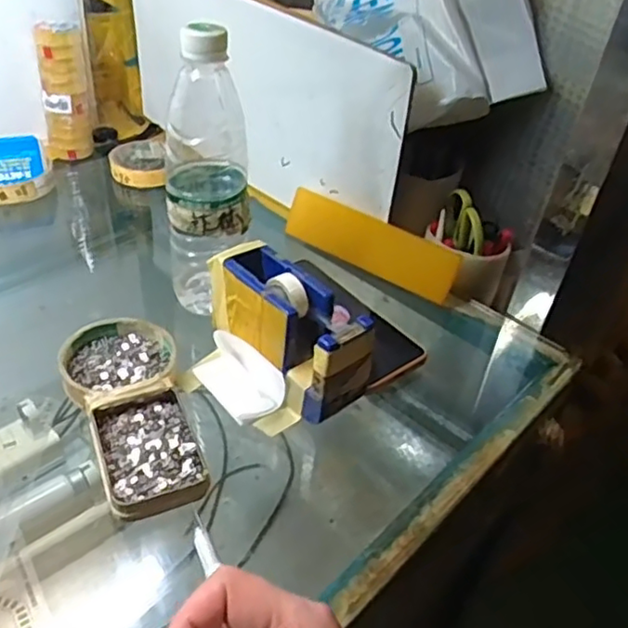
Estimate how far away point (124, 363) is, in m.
0.463
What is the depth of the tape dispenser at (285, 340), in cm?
46.3
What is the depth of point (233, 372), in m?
0.448
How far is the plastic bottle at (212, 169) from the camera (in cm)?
48.8
